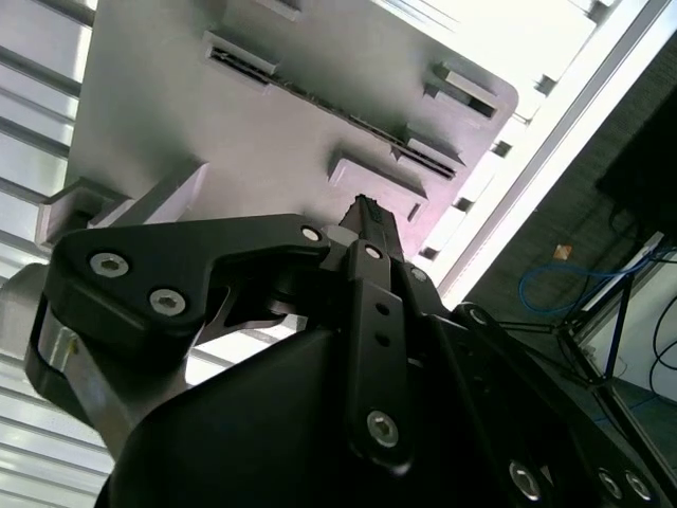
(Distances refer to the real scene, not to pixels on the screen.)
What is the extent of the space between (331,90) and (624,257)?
4.260ft

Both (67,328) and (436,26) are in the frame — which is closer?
(67,328)

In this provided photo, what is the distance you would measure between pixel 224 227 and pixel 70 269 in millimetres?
38

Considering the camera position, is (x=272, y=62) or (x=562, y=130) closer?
(x=272, y=62)

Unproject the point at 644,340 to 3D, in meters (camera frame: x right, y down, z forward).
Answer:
(0.897, 0.262, 1.209)

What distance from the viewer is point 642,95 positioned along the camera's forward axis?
3.247 feet

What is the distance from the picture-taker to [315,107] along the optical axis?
9.00 inches

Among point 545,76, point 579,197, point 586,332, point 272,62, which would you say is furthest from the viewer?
point 586,332

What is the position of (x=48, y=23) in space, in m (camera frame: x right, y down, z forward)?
(-0.152, -0.119, 0.218)

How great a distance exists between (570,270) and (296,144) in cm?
123.8

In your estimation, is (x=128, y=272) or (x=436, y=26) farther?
(x=436, y=26)

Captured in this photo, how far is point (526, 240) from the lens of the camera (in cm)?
119.4

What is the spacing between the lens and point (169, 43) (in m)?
0.215

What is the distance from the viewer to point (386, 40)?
8.37 inches

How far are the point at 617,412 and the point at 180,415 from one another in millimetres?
1170

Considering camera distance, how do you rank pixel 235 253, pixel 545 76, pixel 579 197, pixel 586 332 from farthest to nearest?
1. pixel 586 332
2. pixel 579 197
3. pixel 545 76
4. pixel 235 253

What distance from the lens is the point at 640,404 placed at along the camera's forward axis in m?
1.477

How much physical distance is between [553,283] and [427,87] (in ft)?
4.003

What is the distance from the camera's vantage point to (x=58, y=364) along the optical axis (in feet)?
0.266

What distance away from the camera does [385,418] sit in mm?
69

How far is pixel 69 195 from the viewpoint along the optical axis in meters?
0.234

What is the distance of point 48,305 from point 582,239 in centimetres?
134.5

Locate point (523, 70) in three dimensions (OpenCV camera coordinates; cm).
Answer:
(10.0, -9.7, 22.4)
